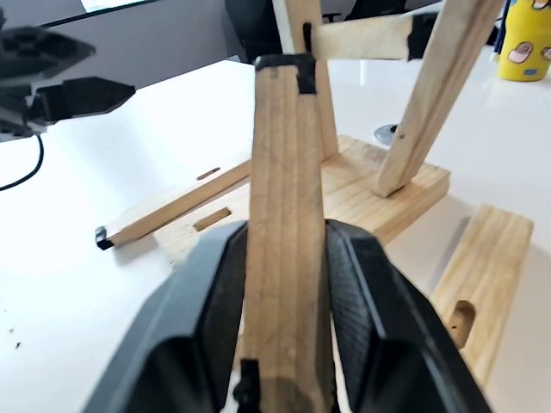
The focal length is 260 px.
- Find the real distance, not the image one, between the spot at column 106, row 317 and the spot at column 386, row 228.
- 0.230 m.
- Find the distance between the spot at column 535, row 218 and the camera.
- 0.207 m.
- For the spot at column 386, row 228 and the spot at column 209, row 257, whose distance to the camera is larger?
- The spot at column 386, row 228.
